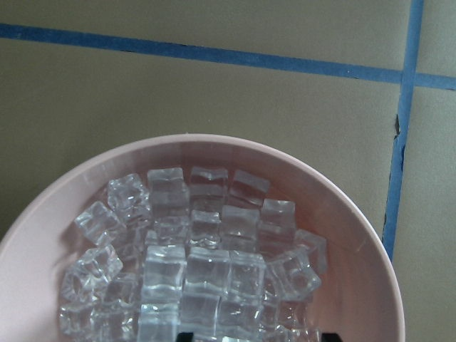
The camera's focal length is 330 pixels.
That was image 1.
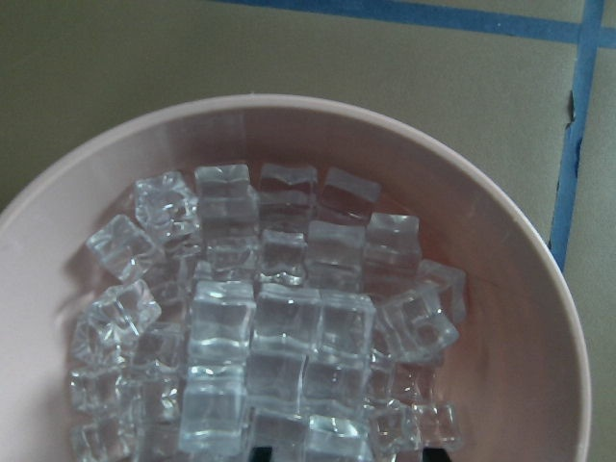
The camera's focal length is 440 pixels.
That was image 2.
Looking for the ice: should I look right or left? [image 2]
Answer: left
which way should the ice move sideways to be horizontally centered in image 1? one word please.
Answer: right
